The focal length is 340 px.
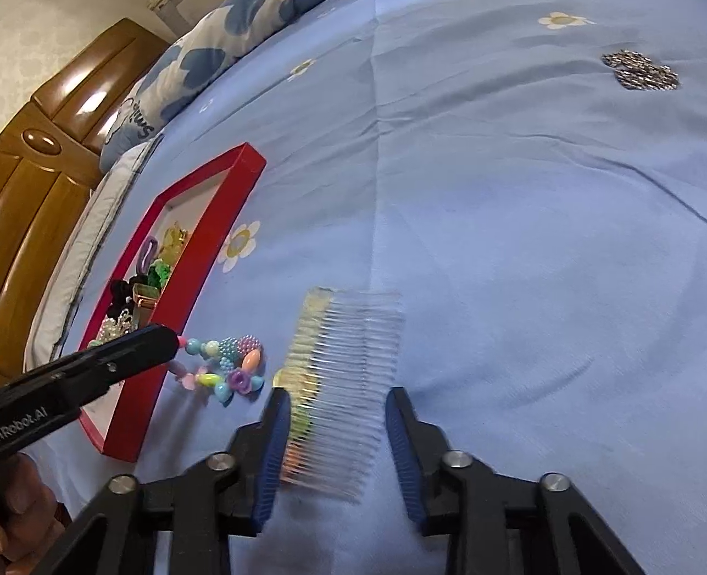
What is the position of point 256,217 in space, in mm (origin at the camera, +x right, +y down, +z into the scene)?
(-74, -54, 248)

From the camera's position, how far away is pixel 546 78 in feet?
0.521

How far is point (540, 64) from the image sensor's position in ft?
0.547

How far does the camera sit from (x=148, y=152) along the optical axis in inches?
28.90

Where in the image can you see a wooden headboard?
(32,180)

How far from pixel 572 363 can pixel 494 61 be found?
215 millimetres

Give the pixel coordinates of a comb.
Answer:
(339, 383)

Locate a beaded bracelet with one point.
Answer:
[229,366]

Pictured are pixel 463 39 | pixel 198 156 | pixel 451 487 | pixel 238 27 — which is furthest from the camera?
pixel 238 27

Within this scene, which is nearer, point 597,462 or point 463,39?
point 597,462

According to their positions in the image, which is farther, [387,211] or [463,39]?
[463,39]

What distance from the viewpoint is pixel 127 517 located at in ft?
0.155

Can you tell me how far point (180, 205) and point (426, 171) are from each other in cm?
33.6

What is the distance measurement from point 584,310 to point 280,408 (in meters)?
0.109

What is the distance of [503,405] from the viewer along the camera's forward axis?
0.098 metres

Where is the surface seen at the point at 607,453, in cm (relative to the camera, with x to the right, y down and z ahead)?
(7.8, 4.7, 7.1)

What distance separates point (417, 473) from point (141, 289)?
266 millimetres

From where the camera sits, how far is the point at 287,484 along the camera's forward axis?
120mm

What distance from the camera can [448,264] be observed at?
0.137 m

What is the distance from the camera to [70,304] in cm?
53.0
